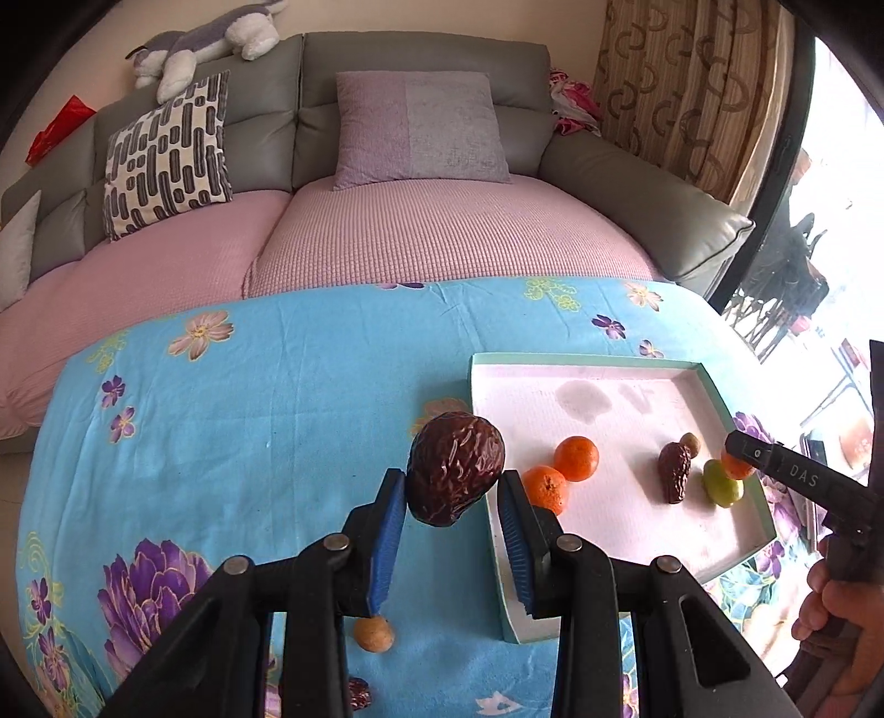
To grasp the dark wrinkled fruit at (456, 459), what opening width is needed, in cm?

Approximately 4.1cm

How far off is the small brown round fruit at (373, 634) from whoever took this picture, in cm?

Approximately 15.8cm

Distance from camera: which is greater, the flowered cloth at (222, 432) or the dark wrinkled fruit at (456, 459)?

The flowered cloth

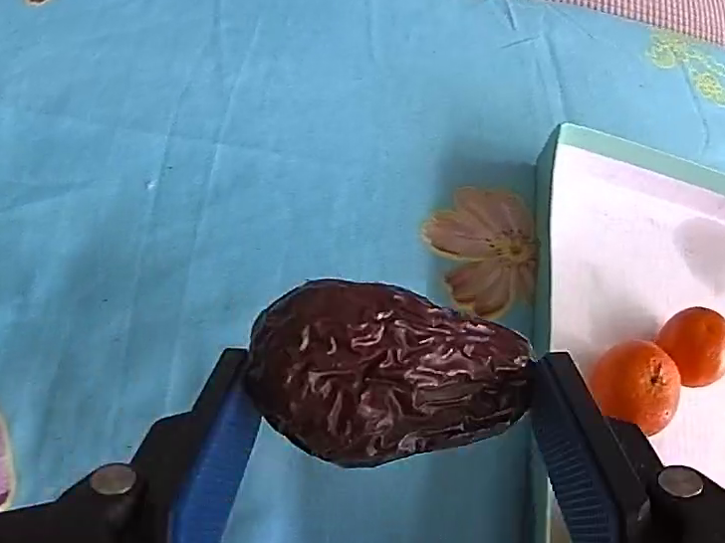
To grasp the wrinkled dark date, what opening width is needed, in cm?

Approximately 3.3cm

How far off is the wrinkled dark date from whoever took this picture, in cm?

Approximately 10.3cm

